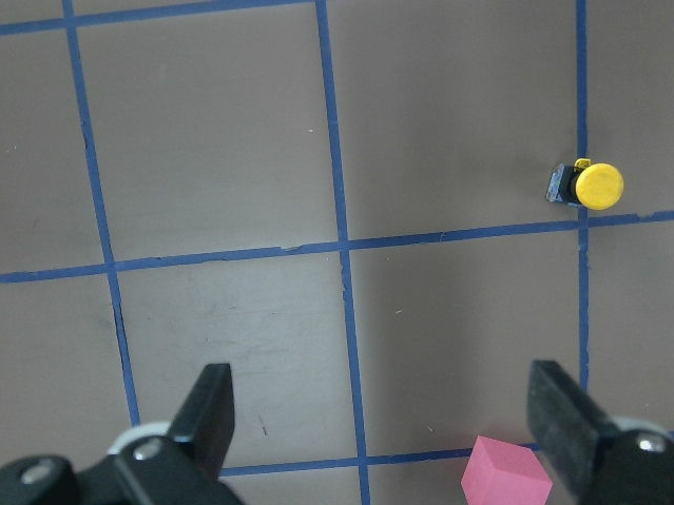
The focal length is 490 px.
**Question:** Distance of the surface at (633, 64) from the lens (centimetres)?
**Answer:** 45.7 centimetres

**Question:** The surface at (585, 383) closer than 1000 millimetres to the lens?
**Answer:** Yes

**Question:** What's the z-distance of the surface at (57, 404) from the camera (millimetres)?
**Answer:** 527 millimetres

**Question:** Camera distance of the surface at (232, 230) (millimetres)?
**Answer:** 492 millimetres

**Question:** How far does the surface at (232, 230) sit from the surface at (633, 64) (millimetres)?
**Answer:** 414 millimetres

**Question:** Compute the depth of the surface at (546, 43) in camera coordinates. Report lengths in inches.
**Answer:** 17.9 inches

